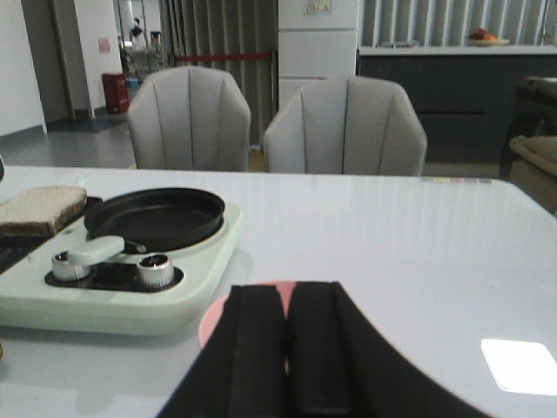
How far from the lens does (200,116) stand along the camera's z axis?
1806 millimetres

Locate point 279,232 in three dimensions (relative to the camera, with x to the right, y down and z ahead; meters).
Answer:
(0.005, 0.050, 0.642)

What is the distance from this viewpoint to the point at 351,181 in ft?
2.86

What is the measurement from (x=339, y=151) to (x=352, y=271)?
867 mm

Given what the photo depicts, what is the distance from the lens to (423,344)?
0.41 m

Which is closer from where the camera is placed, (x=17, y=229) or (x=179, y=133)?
(x=17, y=229)

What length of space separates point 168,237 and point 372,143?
96.9cm

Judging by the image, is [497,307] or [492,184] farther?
[492,184]

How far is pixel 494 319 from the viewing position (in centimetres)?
44.2

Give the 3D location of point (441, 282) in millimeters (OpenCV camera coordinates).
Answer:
(195, 98, 508)

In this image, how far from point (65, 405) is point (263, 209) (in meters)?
0.44

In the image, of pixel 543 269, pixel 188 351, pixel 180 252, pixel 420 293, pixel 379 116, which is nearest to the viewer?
pixel 188 351

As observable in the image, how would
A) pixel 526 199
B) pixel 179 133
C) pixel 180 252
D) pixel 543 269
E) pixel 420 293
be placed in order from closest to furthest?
pixel 180 252 → pixel 420 293 → pixel 543 269 → pixel 526 199 → pixel 179 133

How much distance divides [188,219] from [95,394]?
0.779 feet

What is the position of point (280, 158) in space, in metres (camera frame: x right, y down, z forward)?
(0.013, -0.125, 1.305)

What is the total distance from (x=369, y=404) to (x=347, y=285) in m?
0.45

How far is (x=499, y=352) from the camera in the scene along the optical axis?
1.298 feet

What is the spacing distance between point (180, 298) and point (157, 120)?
1497mm

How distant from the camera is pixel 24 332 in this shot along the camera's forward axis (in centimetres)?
42.9

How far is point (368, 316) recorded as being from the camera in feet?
1.47

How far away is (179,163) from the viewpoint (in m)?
1.84

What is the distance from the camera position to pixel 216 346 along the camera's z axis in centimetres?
8.7

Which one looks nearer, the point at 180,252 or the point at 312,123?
the point at 180,252
